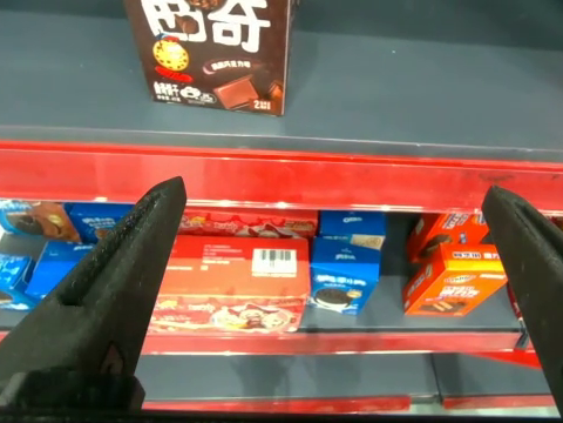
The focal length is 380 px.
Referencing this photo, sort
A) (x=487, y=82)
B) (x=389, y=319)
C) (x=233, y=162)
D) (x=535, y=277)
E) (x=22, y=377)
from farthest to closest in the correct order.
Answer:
(x=389, y=319), (x=487, y=82), (x=233, y=162), (x=535, y=277), (x=22, y=377)

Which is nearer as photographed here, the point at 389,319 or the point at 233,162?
the point at 233,162

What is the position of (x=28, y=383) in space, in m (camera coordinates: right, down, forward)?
(-0.040, 0.028, 0.065)

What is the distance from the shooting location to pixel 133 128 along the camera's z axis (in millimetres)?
252

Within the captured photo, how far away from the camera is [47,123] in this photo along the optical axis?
0.253m

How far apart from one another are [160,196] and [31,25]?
0.296 metres

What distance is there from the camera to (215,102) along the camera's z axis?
10.22 inches

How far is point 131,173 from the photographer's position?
0.847ft

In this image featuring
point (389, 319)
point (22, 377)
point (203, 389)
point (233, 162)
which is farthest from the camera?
point (203, 389)

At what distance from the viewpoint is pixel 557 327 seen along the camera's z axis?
86mm

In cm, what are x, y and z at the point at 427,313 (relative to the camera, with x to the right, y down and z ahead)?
(23.5, 16.4, 61.9)

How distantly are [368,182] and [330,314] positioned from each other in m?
0.404

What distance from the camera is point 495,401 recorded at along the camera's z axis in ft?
3.072

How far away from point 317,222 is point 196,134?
34.4cm

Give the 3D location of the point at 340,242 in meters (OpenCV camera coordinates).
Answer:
(0.083, 0.044, 0.548)

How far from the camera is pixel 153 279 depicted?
10.5 centimetres

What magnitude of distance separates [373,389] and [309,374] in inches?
6.27

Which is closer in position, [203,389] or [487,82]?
[487,82]

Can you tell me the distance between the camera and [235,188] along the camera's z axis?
261 mm

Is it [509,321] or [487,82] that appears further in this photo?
[509,321]

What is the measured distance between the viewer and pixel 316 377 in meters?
0.937

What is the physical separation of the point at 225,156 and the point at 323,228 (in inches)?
12.83

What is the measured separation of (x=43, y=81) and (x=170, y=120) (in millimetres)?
98
